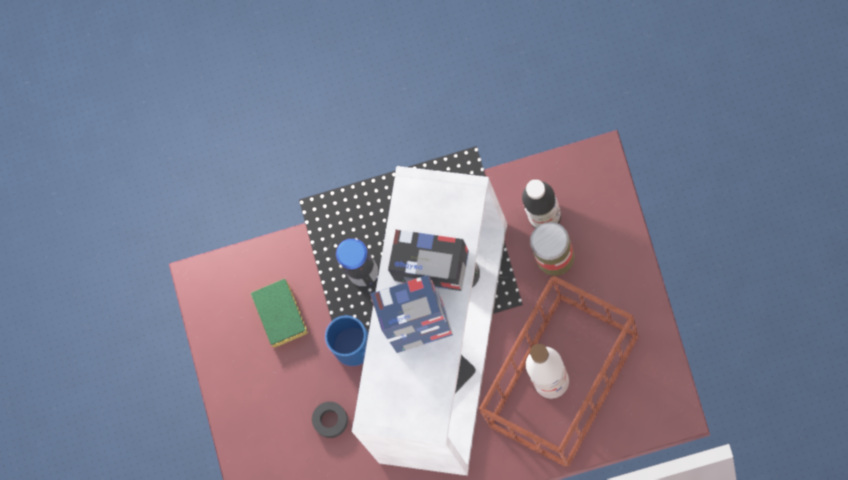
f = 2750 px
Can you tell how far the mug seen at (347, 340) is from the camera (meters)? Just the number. 4.79
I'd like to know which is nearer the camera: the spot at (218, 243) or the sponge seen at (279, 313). sponge seen at (279, 313)
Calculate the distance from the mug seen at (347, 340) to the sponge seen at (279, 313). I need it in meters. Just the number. 0.13
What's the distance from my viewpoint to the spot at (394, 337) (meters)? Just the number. 4.38
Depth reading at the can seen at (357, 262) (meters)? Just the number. 4.69
